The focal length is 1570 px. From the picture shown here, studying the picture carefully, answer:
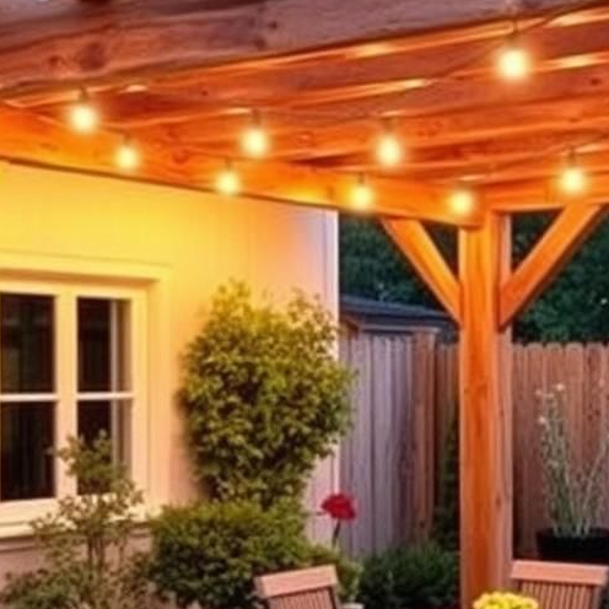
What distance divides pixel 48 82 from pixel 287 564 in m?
2.96

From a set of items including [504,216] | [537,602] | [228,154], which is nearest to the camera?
[537,602]

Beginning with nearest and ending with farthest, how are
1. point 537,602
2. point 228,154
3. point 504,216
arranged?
point 537,602 < point 228,154 < point 504,216

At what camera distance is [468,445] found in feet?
31.6

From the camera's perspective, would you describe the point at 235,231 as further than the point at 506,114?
Yes

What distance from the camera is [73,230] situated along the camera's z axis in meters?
7.64

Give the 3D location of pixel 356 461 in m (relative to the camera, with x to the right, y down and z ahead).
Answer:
(0.36, 1.09, 10.90)

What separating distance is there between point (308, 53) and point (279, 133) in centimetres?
230

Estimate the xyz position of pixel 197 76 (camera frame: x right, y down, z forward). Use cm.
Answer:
(-37, -78, 546)

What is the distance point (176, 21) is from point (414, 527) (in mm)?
6776

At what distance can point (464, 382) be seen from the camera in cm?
956

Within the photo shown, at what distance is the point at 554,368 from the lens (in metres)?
10.4

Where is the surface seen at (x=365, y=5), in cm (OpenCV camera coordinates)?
(17, -85, 450)

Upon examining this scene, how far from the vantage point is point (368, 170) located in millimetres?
8390

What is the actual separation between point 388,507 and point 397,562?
42.4 inches

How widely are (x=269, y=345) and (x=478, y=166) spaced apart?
146 centimetres

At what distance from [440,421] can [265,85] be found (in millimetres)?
5319

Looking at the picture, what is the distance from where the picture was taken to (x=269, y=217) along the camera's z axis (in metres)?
8.83

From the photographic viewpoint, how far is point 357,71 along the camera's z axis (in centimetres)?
586

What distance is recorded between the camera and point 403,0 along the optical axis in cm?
444

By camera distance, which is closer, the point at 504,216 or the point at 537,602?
the point at 537,602

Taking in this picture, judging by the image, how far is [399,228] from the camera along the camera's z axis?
30.2 ft

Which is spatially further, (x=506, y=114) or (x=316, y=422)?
(x=316, y=422)
